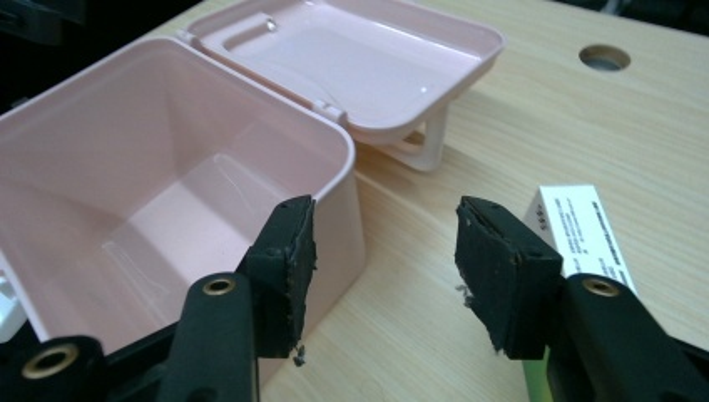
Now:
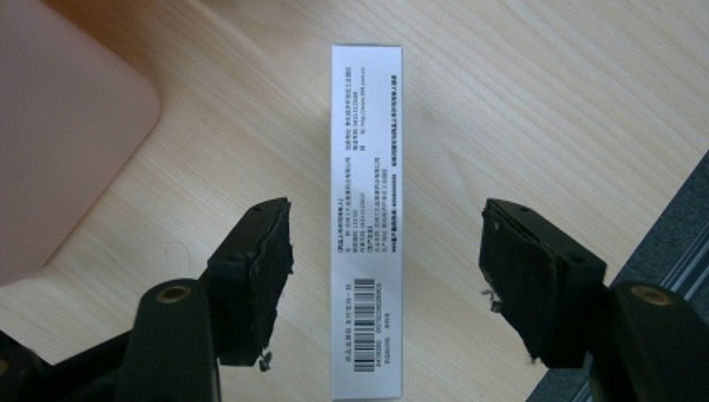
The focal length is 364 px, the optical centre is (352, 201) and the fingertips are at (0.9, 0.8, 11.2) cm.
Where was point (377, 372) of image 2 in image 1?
out of view
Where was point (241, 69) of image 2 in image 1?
[423, 232]
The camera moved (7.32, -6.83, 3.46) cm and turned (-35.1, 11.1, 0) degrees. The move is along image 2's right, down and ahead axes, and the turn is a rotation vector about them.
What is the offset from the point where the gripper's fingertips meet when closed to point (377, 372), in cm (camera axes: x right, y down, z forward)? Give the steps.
In image 1: out of view, so can't triangulate
Estimated depth ≈ 14.0 cm
Right of the camera = (x - centre x) · depth / focal length = (377 - 352) · 14.0 / 364 = 1.0 cm
Down from the camera = (y - centre y) · depth / focal length = (372 - 201) · 14.0 / 364 = 6.6 cm
Offset = (right, down, depth) - fingertips = (1.0, 6.6, 14.0) - (0.9, 0.8, 11.2) = (0.1, 5.8, 2.8) cm
Between the fingers? no
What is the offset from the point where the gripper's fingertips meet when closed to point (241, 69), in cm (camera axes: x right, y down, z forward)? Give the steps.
In image 1: (423, 232)
Lens distortion: small
Corrected for the turn = (423, 232) rotated by (35.1, -11.1, 0) degrees = (354, -10)
Parallax in x = 354 - 241 = 113 px
Pixels from centre = 354 - 352 = 2 px
Depth = (focal length · move right - pixels from centre · move ahead) / parallax = (364 · 7.32 - 2 · 3.46) / 113 = (2664.48 - 6.92) / 113 = 2657.56 / 113 = 23.5 cm
Right of the camera = (x - centre x) · depth / focal length = (241 - 352) · 23.5 / 364 = -7.2 cm
Down from the camera = (y - centre y) · depth / focal length = (69 - 201) · 23.5 / 364 = -8.5 cm
Offset = (right, down, depth) - fingertips = (-7.2, -8.5, 23.5) - (0.9, 0.8, 11.2) = (-8.1, -9.3, 12.3) cm
Between the fingers? no
